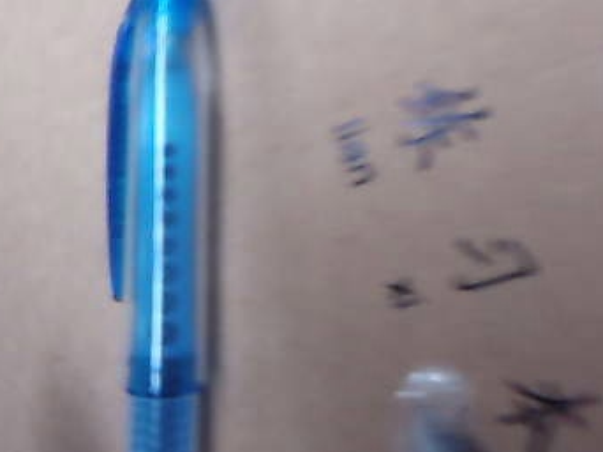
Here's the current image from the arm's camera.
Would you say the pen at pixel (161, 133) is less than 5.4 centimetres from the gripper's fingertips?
yes
